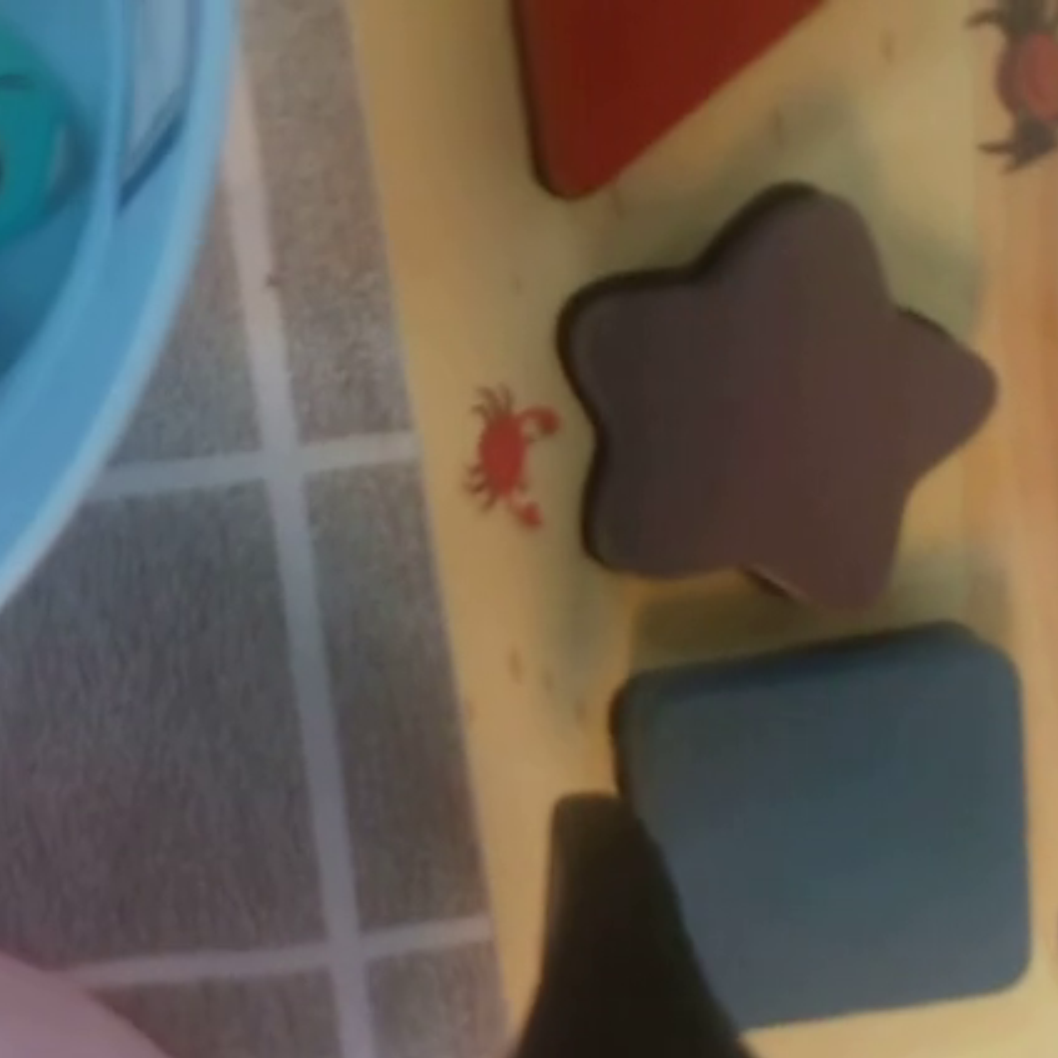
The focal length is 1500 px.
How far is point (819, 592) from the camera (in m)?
0.134
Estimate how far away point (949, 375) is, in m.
0.134
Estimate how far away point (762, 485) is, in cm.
13.2
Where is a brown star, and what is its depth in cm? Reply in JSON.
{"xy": [774, 397], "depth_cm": 13.1}
